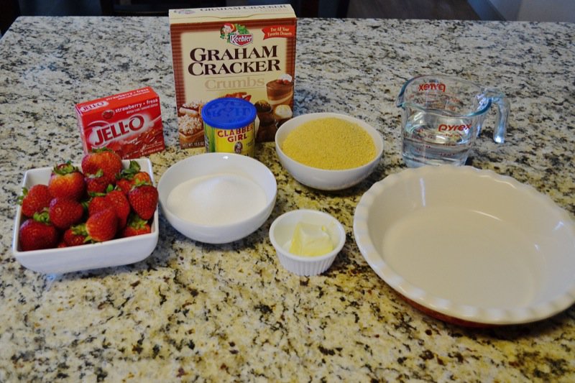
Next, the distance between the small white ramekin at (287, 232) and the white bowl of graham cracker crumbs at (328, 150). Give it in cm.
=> 11.6
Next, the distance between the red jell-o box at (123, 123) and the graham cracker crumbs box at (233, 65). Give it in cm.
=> 13.6
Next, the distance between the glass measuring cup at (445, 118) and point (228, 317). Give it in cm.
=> 31.8
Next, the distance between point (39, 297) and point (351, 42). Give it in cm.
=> 62.1
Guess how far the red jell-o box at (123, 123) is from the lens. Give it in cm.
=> 84.8
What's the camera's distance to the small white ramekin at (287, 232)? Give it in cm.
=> 77.3
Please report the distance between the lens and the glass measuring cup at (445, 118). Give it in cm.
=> 83.3
